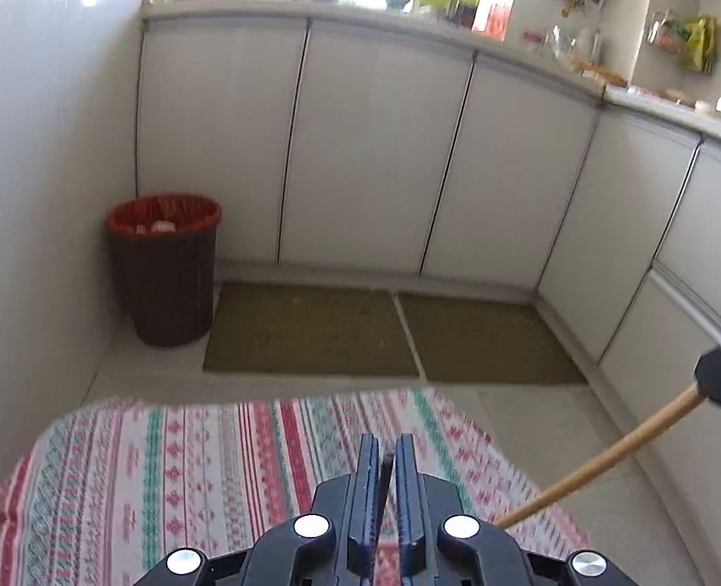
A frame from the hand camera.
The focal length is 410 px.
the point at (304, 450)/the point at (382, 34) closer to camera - the point at (304, 450)
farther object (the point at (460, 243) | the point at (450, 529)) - the point at (460, 243)
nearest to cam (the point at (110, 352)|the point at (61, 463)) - the point at (61, 463)
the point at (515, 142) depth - 982 mm
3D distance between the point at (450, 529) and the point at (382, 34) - 991 mm
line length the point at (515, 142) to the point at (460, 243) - 329 mm
